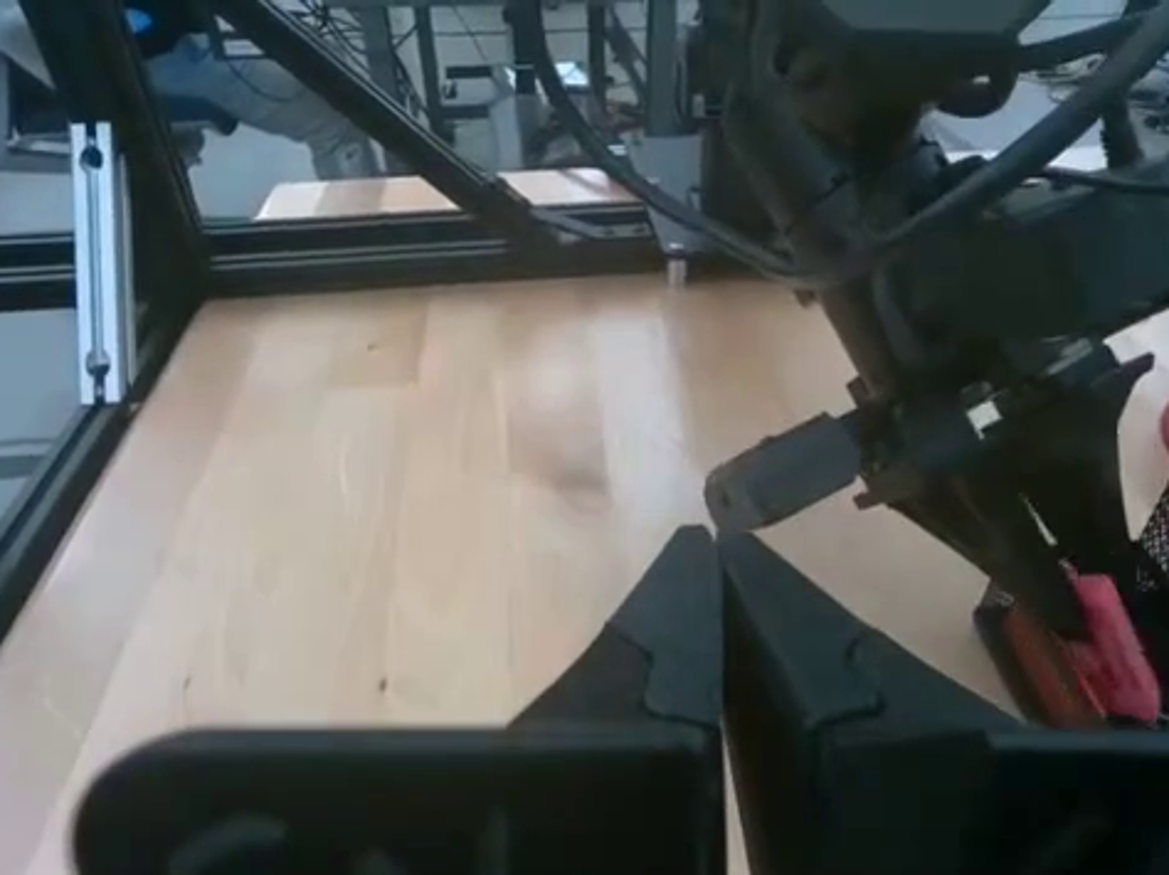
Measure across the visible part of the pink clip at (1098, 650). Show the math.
Real size ≈ 1.9 cm
Opposite edges: (1074, 661), (1135, 634)
Size in pixels = √((1135 − 1074)² + (661 − 634)²) = 67 px
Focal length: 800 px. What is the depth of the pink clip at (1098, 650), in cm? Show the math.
Depth = focal length × real size / size in pixels = 800 × 1.9 / 67 = 22.7 cm
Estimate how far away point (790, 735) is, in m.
0.071
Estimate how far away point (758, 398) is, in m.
0.416
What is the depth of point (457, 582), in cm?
31.8
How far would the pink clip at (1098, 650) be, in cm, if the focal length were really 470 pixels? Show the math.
Depth = focal length × real size / size in pixels = 470 × 1.9 / 67 = 13.3 cm
